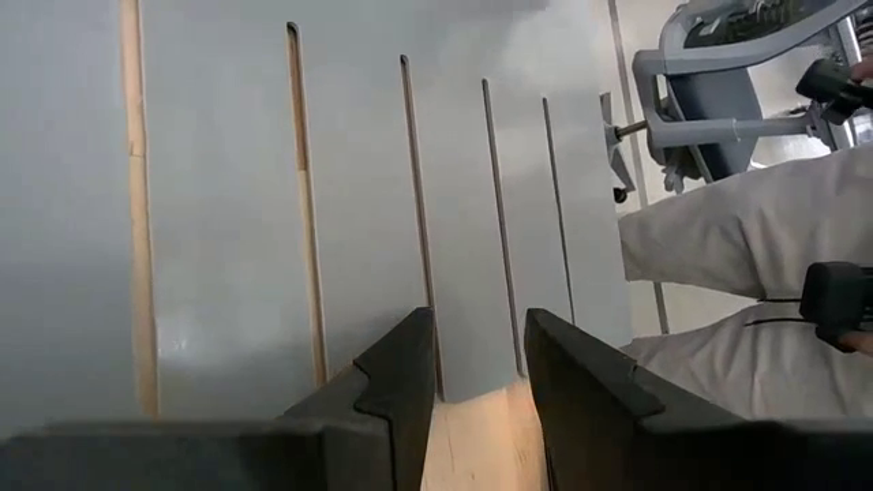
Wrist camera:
What's the distance to the panel slat near (64, 202) from the camera position? Tell me briefly.
I'd estimate 6.9cm.
Q: Based on the wrist camera image, which vertical direction must the end effector shift to point directly at the panel slat near (64, 202)? Tell me briefly.
It has to go up to point at the panel slat near (64, 202).
Is the panel slat near (64, 202) to the gripper's left or to its right? Tell me briefly.
Should be left.
